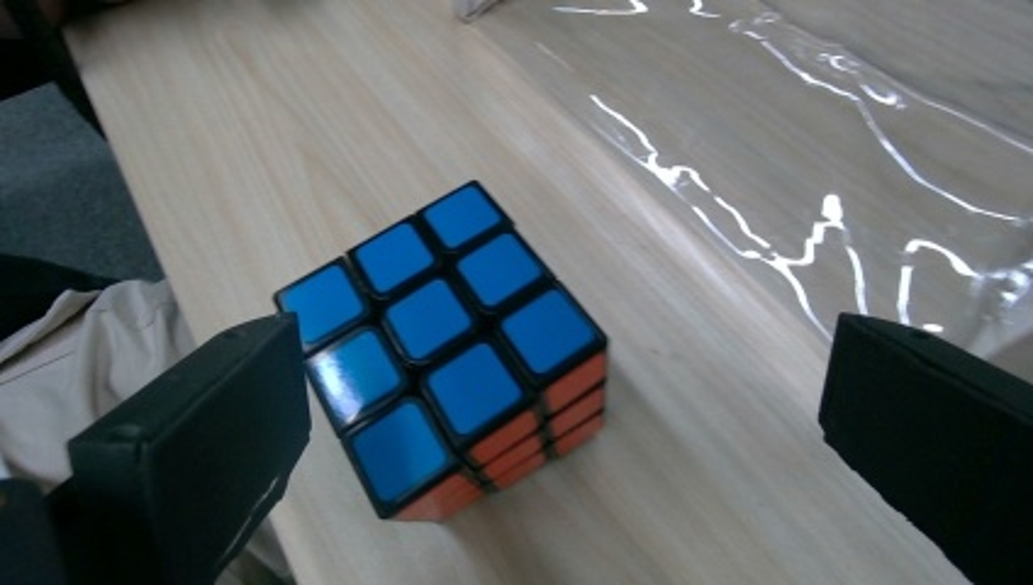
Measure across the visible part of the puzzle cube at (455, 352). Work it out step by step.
Actual size ≈ 5.5 cm
Edges: (332, 423), (564, 290)
Size in pixels = sqrt((564 - 332)^2 + (423 - 290)^2) = 267 px
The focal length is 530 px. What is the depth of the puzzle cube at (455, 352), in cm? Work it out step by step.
Depth = focal length * actual size / size in pixels = 530 * 5.5 / 267 = 10.9 cm
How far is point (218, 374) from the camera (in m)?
0.06
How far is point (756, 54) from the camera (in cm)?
22.3
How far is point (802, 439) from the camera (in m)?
0.15
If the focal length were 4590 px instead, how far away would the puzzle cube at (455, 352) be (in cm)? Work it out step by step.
Depth = focal length * actual size / size in pixels = 4590 * 5.5 / 267 = 94.6 cm
